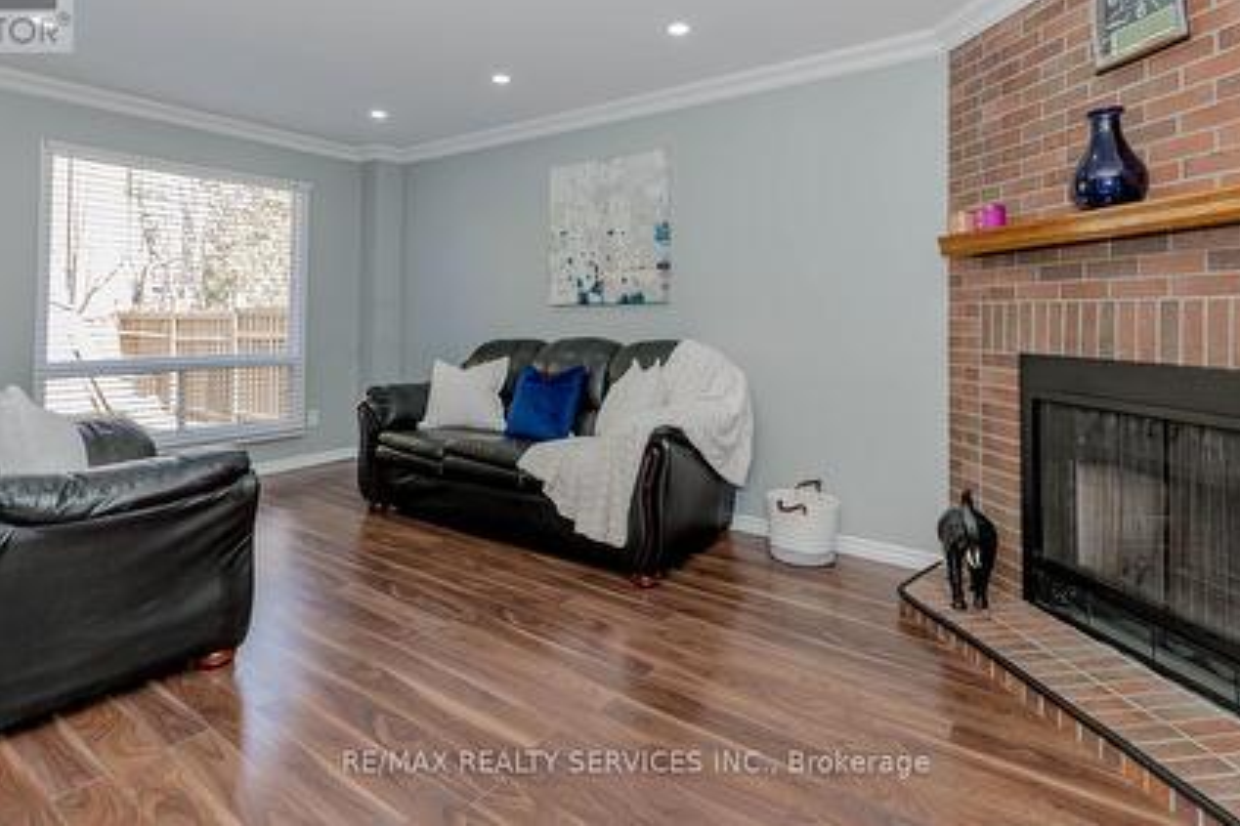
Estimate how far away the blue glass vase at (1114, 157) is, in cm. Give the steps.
Opposite edges: (1109, 105), (1109, 207)
Real span: about 32.0 cm
Span in the image = 207 - 105 = 102 px
Focal length: about 700 px
Distance from the camera = focal length * real span / span in the image = 700 * 32.0 / 102 = 219.6 cm
